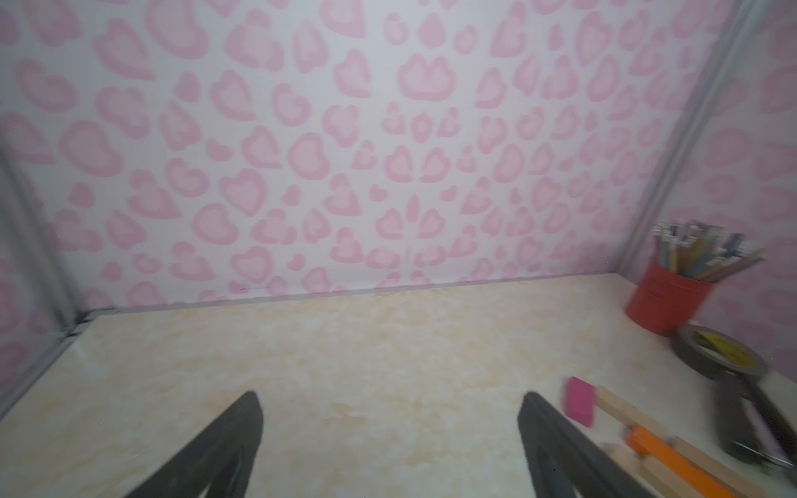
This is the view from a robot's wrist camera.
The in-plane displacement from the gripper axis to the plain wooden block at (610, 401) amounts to 29.8 centimeters right and 25.7 centimeters down.
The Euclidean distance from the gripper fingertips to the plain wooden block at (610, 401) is 43.4 centimeters.
